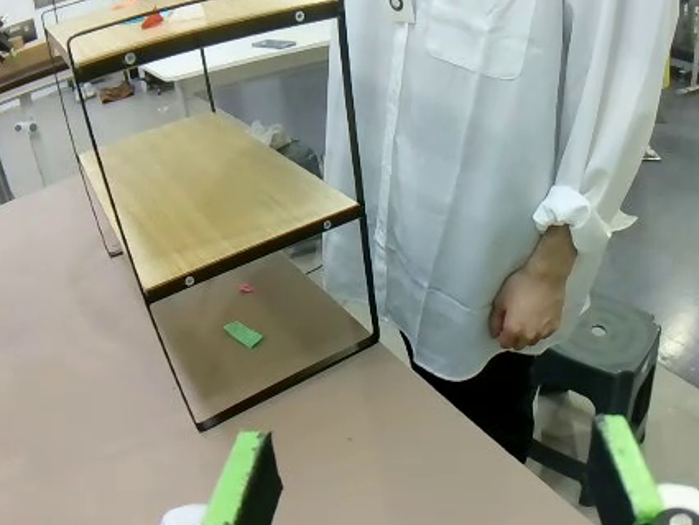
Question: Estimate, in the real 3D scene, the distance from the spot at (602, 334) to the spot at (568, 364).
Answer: approx. 0.11 m

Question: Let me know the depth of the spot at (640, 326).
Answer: approx. 1.23 m

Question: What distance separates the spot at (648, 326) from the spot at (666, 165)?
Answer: approx. 2.00 m

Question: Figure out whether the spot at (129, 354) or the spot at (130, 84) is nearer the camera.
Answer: the spot at (129, 354)

